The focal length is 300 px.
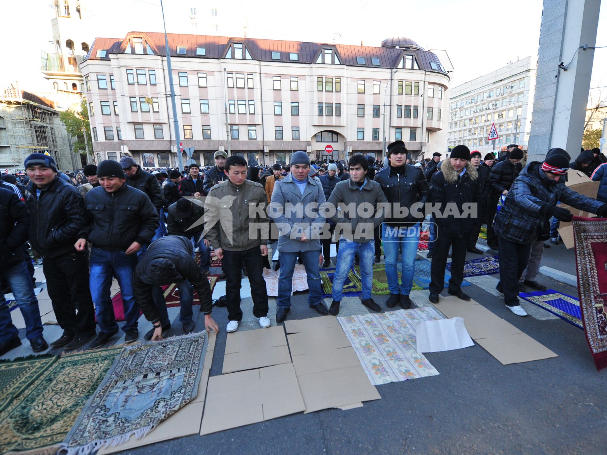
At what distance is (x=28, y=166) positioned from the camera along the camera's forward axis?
318 cm

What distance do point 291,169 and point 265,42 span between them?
33.5m

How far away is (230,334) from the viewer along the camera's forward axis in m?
3.52

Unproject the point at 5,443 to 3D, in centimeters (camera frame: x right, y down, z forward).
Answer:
(-203, 149, 228)

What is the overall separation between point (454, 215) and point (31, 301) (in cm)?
499

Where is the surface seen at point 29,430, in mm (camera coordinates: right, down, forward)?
(-1972, 1475, 2382)

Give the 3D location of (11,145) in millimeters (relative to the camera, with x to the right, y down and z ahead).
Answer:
(-40135, -11500, 44898)

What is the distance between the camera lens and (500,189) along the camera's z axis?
17.5 feet

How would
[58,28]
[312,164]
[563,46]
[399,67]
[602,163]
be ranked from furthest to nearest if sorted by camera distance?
[58,28]
[399,67]
[312,164]
[563,46]
[602,163]

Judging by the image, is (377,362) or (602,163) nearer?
(377,362)

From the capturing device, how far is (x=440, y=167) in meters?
3.90

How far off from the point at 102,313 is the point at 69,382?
791mm

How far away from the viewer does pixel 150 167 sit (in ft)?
98.1

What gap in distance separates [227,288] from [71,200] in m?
1.85

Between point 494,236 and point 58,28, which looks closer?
point 494,236

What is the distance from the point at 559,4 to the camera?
7.02m

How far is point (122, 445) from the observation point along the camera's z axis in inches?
86.3

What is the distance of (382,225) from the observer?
15.4ft

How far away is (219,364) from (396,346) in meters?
1.80

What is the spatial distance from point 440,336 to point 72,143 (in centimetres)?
6932

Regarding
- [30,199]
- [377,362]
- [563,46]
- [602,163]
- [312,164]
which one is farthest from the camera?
[312,164]

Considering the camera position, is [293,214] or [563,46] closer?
[293,214]

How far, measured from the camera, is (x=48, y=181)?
129 inches
